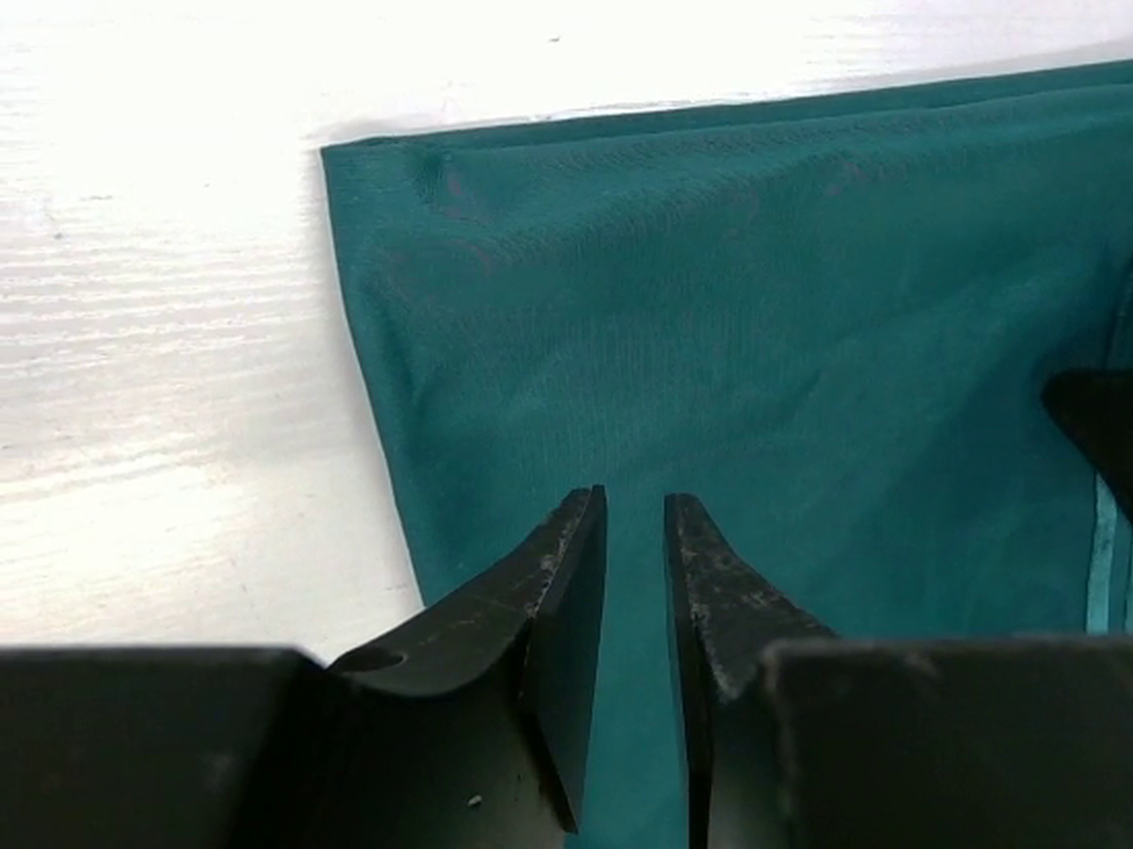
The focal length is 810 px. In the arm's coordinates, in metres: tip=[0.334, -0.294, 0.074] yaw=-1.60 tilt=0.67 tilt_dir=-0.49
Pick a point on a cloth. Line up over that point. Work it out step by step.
Cloth: at (788, 311)
Spot straight below the gripper: (563, 421)
Gap right in the image ≈ 0.061 m
Gap up in the image ≈ 0.025 m
Image right, in the arm's axes = (cos(yaw), sin(yaw)) = (cos(-1.60), sin(-1.60)) = (-0.029, -1.000)
Image up, in the arm's axes = (-sin(yaw), cos(yaw)) = (1.000, -0.029)
Move = gap right × image right + gap up × image up = 0.061 × (-0.029, -1.000) + 0.025 × (1.000, -0.029) = (0.023, -0.062) m
Goal = tip + move = (0.334, -0.294) + (0.023, -0.062) = (0.357, -0.356) m
Length of the move = √(0.023² + (-0.062)²) = 0.066 m
Lined up already (within 0.02 m)? 0.066 ≥ 0.02, so no
